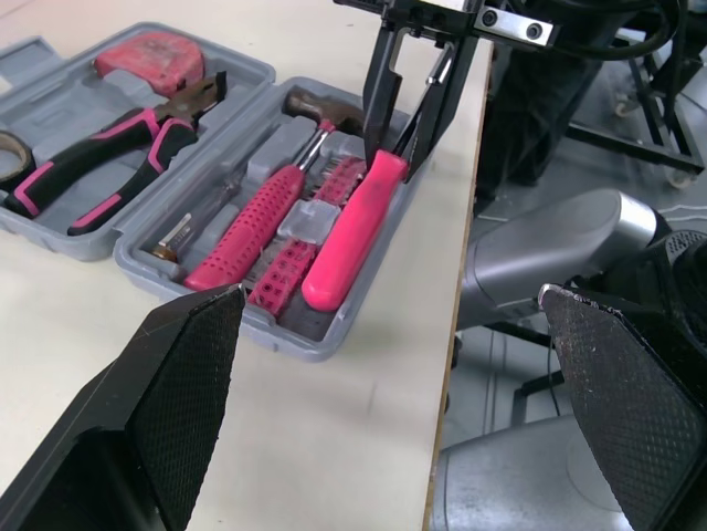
Camera distance of point (619, 222) in centimeters? Answer in a sentence. It's about 35.3cm away.
Given 30cm, is point (48, 157) nearer the camera than that? yes
how far away is point (399, 350) from the camera in this shot
(in centimeters) Answer in a sentence. Point (399, 350) sits about 22.1cm away.
How far would I have to move to get from point (336, 198) to point (48, 157) in a straight line in centimeters? Tell me briefly. Roughly 16.3cm.
Depth of point (336, 198) minus depth of point (621, 391) in centimeters? Answer in a sentence. Point (336, 198) is farther by 18.4cm.
Length of the straight line joining point (221, 401) and point (655, 412) in centimeters? Tell me briefly. Looks like 7.6cm.
Work out how far point (221, 401) is from the camera's viewpoint. (in centimeters) Tell me briefly. Roughly 8.7cm.
Now find how far point (619, 222) is from point (621, 391). (in centimeters) Tell me briefly. Estimated: 33.3cm.
